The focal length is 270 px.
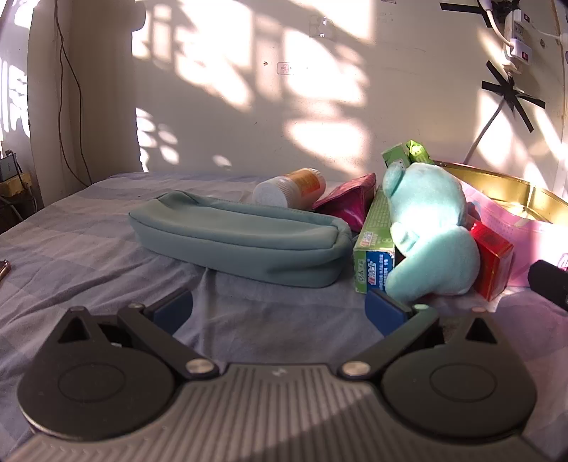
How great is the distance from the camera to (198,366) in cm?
6.0

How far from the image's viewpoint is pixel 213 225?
0.249m

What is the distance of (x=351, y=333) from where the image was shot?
6.29 inches

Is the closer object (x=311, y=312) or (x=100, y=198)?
(x=311, y=312)

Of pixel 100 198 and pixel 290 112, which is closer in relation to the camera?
pixel 100 198

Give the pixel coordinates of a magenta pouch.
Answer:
(349, 202)

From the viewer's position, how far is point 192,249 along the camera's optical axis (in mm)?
218

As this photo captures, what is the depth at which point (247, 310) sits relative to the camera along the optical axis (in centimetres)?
17.9

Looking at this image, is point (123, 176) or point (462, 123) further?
point (123, 176)

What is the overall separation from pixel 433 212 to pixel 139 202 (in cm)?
38.8

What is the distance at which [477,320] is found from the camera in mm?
72

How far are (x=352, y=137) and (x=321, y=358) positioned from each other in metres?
0.425

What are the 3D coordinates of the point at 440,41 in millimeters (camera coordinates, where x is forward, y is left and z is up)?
(345, -315, 364)

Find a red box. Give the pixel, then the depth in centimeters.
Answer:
[493, 259], 15.3 centimeters

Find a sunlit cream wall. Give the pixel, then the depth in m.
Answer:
(248,88), 0.449 m

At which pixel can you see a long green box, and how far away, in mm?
(376,231), 204 mm

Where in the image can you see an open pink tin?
(511, 213)

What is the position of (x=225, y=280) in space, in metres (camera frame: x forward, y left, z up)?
(0.212, 0.043, -0.042)

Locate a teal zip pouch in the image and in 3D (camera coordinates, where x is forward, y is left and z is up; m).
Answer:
(241, 238), at (0.206, 0.028, -0.007)

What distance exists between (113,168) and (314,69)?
513mm

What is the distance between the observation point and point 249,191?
41.2 centimetres

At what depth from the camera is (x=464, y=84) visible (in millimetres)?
375

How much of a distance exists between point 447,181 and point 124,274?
282 millimetres
